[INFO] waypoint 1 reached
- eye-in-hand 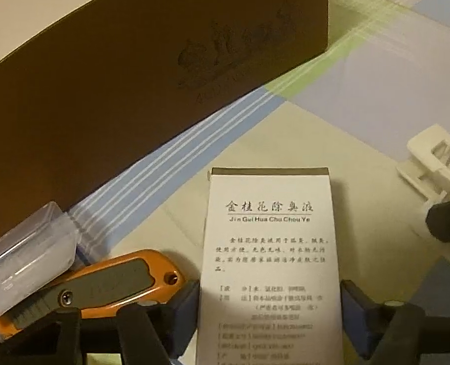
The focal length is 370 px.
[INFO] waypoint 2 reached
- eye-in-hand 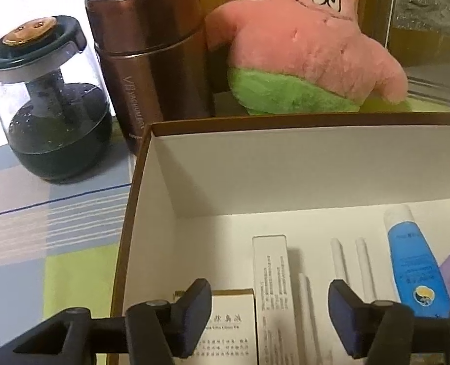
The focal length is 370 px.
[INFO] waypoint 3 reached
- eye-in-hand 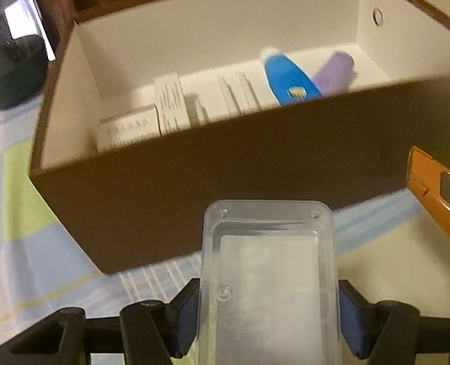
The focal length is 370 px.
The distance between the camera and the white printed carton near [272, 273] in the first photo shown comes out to 15 cm.
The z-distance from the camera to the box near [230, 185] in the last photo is 23 cm.
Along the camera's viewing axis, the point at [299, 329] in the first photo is 13 cm out.
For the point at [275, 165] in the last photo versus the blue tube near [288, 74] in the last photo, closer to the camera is the point at [275, 165] in the last photo.
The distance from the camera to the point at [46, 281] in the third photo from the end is 19 cm.
